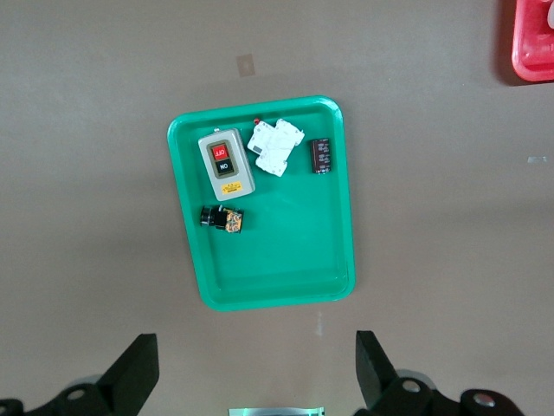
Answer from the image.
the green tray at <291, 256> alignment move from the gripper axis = 0.029 metres right, then 0.050 metres down
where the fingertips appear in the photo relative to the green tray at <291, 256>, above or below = below
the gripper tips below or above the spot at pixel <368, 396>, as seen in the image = above
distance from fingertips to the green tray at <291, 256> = 0.415 metres
